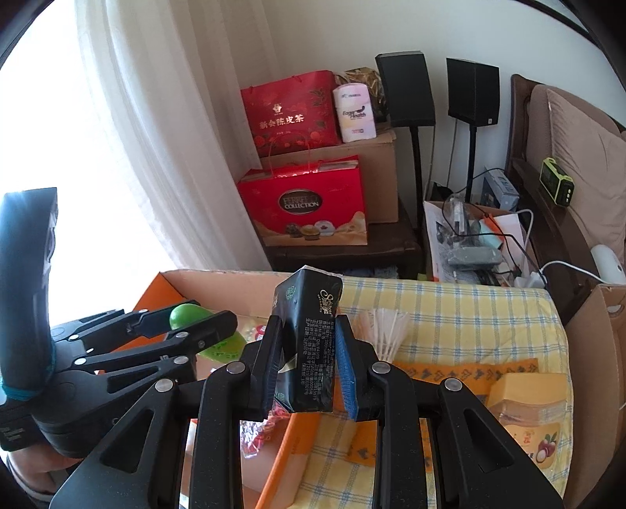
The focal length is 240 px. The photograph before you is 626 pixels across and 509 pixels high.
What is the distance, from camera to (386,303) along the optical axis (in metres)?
0.314

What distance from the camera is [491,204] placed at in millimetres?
709

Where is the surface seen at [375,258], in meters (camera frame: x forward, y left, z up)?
(0.650, -0.190, 0.002)

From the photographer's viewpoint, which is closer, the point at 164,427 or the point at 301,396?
the point at 164,427

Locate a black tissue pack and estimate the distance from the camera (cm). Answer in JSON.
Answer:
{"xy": [308, 348], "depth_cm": 10.5}

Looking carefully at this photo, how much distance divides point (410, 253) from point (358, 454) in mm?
541

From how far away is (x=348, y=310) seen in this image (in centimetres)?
32.2

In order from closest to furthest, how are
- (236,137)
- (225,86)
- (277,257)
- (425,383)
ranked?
(425,383)
(225,86)
(236,137)
(277,257)

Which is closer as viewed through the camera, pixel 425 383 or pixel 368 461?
pixel 425 383

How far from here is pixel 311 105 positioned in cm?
50.0

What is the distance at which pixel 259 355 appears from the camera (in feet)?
0.284

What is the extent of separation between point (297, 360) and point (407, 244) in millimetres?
607

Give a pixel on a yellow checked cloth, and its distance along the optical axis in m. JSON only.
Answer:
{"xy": [469, 313], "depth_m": 0.264}

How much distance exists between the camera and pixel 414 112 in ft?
1.750

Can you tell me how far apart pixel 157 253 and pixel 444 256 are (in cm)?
60.8

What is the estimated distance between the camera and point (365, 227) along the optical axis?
24.59 inches

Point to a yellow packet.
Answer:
[527,407]

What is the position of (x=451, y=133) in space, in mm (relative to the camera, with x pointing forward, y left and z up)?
(700, -551, 477)

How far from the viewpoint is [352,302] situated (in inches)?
12.98

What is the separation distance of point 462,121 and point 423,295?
781mm
